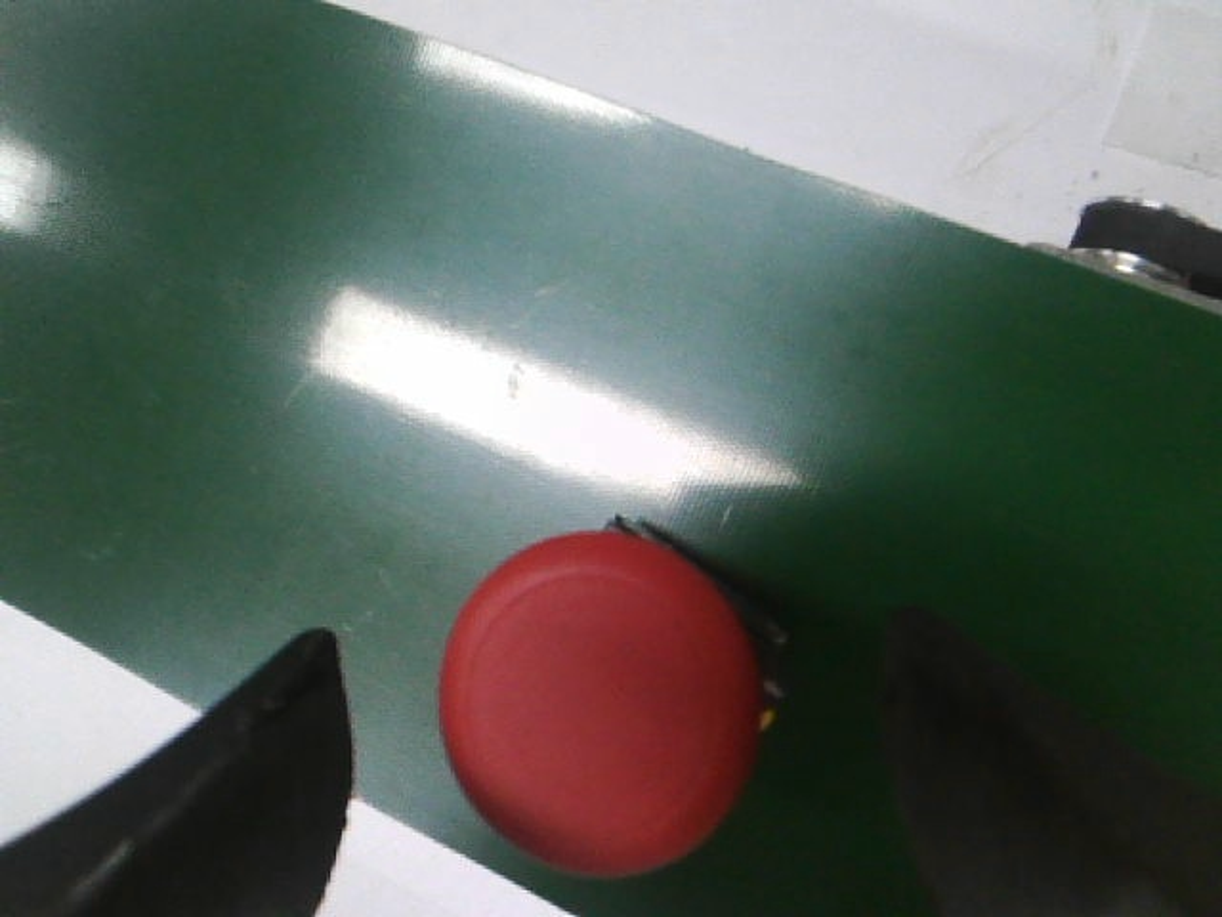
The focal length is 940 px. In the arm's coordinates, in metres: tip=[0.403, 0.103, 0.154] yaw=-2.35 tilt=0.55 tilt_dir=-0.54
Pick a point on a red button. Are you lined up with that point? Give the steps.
Red button: pixel (600, 677)
Spot straight below the gripper: (628, 694)
Gap right in the image ≈ -0.004 m
Gap up in the image ≈ 0.002 m
Image right, in the arm's axes = (cos(yaw), sin(yaw)) = (cos(-2.35), sin(-2.35)) = (-0.703, -0.711)
Image up, in the arm's axes = (-sin(yaw), cos(yaw)) = (0.711, -0.703)
Move = gap right × image right + gap up × image up = -0.004 × (-0.703, -0.711) + 0.002 × (0.711, -0.703) = (0.004, 0.001) m
Target = tip + move = (0.403, 0.103) + (0.004, 0.001) = (0.407, 0.104) m
Length of the move = √(0.004² + 0.001²) = 0.004 m
Lined up (within 0.02 m)? 0.004 < 0.02, so yes
